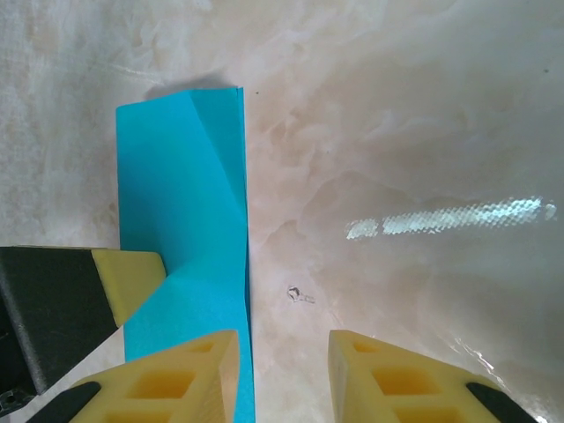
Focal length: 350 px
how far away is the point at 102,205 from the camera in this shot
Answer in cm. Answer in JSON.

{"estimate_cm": 26.8}

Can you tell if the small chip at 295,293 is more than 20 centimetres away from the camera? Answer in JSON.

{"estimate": false}

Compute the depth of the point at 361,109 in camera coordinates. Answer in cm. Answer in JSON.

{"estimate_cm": 12.2}

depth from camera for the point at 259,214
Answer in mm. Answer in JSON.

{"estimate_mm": 158}

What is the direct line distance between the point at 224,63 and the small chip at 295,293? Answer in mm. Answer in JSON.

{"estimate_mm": 114}

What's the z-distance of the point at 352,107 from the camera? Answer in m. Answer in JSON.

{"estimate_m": 0.125}

